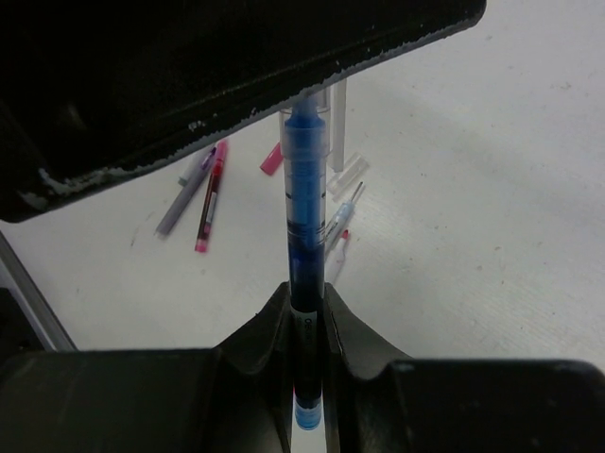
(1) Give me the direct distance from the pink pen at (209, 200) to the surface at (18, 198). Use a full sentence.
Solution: Going straight from the pink pen at (209, 200) to the surface at (18, 198) covers 0.312 m.
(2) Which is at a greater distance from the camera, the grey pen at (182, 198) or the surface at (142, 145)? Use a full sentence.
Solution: Of the grey pen at (182, 198) and the surface at (142, 145), the more distant from the viewpoint is the grey pen at (182, 198).
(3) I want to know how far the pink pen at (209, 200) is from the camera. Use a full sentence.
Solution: Looking through the camera, the pink pen at (209, 200) is about 0.351 m away.
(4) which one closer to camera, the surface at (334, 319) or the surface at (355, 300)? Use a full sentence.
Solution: Out of the surface at (334, 319) and the surface at (355, 300), closest to the camera is the surface at (334, 319).
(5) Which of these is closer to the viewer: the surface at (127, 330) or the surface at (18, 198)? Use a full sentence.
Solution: In the depth comparison of the surface at (127, 330) and the surface at (18, 198), the closer one is the surface at (18, 198).
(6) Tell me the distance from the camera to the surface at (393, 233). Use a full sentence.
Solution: The distance between the camera and the surface at (393, 233) comes out to 0.291 m.
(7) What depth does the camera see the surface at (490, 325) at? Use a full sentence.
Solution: The range from the camera to the surface at (490, 325) is 0.252 m.
